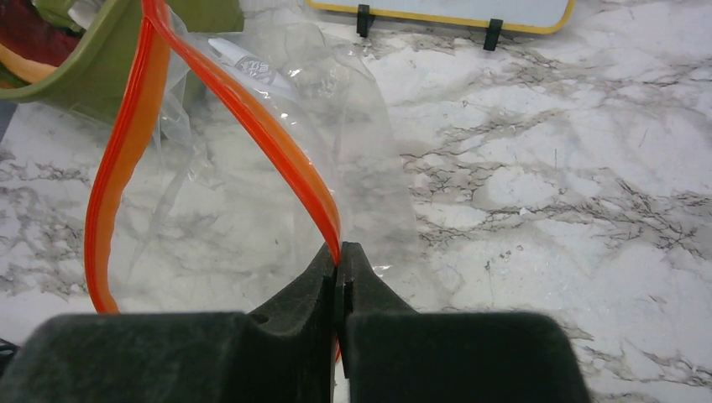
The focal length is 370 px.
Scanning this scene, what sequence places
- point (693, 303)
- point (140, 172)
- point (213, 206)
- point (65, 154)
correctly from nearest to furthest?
point (693, 303) → point (213, 206) → point (140, 172) → point (65, 154)

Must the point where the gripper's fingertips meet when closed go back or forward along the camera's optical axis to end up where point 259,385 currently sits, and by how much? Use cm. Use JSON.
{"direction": "back", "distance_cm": 10.8}

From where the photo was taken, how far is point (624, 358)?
12.64 inches

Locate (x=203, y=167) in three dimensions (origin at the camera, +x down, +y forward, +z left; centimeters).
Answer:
(-4.6, 45.3, 19.4)

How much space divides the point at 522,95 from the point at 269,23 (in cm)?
32.9

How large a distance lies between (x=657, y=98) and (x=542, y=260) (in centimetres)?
20.1

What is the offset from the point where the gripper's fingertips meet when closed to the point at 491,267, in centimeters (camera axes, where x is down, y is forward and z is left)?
(4.5, 21.1, -13.9)

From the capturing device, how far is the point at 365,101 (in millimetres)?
425

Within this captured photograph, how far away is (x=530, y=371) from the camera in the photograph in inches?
1.20

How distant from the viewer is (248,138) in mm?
448

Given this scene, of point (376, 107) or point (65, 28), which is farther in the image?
point (65, 28)

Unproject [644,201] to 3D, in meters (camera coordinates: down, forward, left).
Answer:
(-0.002, 0.343, -0.273)

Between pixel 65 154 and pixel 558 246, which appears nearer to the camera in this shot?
pixel 558 246

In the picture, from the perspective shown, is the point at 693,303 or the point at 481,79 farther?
the point at 481,79

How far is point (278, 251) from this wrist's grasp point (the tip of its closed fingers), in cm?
27.6

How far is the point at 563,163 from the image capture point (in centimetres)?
36.6

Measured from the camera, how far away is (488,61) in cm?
40.5

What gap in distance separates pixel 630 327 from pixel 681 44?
0.29 meters

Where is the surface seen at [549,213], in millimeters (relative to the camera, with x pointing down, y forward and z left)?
(10, 359, -189)

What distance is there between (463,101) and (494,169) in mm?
84

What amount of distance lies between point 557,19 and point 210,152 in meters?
0.41

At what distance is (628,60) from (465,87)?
165 millimetres

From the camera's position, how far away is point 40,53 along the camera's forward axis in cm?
43.6

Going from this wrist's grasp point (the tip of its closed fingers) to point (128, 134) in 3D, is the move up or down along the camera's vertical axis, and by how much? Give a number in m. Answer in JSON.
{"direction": "up", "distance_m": 0.044}

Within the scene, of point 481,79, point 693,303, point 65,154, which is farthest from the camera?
point 65,154

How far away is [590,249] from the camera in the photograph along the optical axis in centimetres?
34.5

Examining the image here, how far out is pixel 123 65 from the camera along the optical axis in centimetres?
34.7
